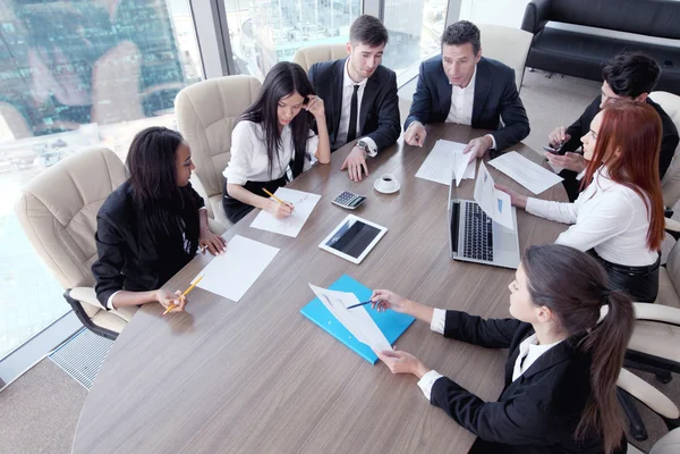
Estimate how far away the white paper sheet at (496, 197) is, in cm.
148.2
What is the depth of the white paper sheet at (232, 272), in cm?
140.1
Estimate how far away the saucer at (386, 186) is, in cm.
179.3
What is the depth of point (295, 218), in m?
1.636
